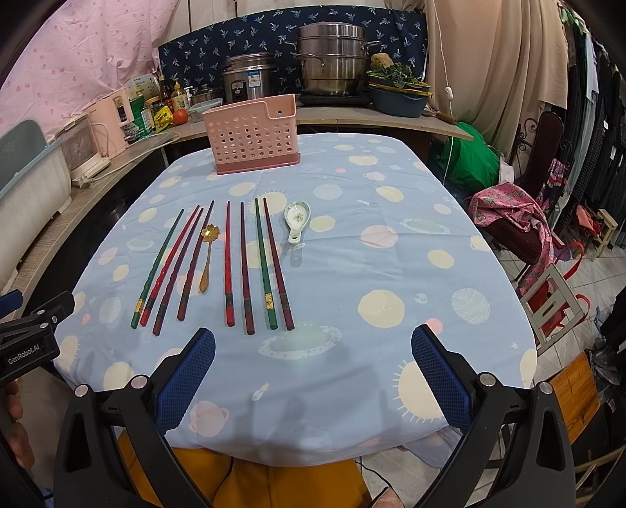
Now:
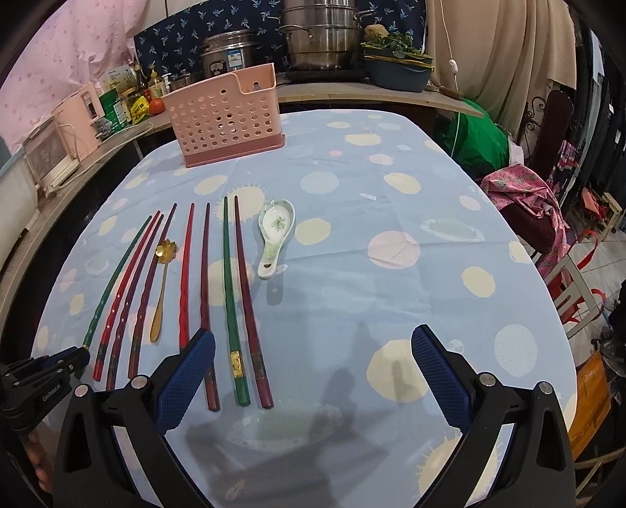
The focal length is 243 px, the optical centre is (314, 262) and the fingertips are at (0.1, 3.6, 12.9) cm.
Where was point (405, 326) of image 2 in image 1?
[385, 283]
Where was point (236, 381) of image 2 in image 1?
[269, 312]
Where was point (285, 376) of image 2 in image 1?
[303, 309]
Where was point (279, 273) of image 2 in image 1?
[299, 248]
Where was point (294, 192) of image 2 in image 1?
[309, 197]
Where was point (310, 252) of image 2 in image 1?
[320, 236]
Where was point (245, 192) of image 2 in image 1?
[271, 195]
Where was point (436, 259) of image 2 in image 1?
[409, 243]
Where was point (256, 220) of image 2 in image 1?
[282, 215]
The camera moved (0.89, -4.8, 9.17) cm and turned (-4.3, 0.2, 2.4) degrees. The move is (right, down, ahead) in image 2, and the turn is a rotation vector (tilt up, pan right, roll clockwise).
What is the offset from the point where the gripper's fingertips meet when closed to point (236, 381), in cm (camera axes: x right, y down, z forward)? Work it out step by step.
Match in image 1: (269, 312)
Lens distortion: too large to triangulate
Depth ≈ 14.5 cm
Right of the camera ≈ -5.3 cm
Down from the camera ≈ 8.1 cm
From the fingertips = (right, down, depth) − fingertips = (-5.3, 8.1, 14.5) − (0.1, 3.6, 12.9) = (-5.4, 4.5, 1.6) cm
Would the fingertips close on that exact spot? no
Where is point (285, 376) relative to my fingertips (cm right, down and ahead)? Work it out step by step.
Match in image 1: (303, 309)
Lens distortion: too large to triangulate
Depth ≈ 15.1 cm
Right of the camera ≈ -2.0 cm
Down from the camera ≈ 7.8 cm
From the fingertips = (right, down, depth) − fingertips = (-2.0, 7.8, 15.1) − (0.1, 3.6, 12.9) = (-2.1, 4.2, 2.2) cm
Would the fingertips close on that exact spot? no
